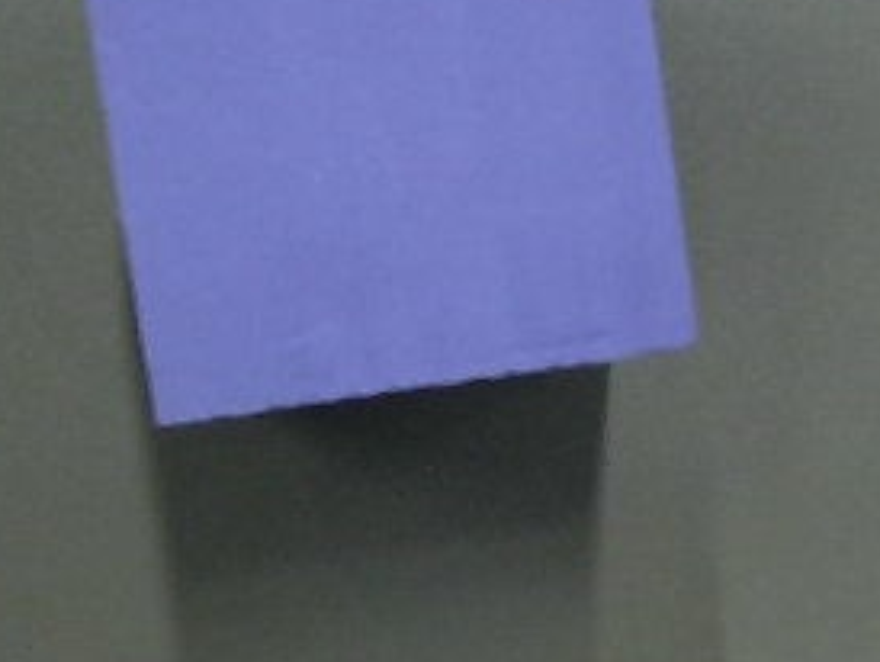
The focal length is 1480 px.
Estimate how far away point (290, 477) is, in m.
0.219
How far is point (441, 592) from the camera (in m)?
0.221
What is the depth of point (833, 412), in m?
0.224
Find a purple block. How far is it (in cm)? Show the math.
Location: (380, 75)
Endpoints: (111, 149), (655, 71)
Size in pixels = √((655 − 111)² + (149 − 71)²) = 550 px
True size ≈ 5.9 cm
Depth = focal length × true size / size in pixels = 1480 × 5.9 / 550 = 15.9 cm
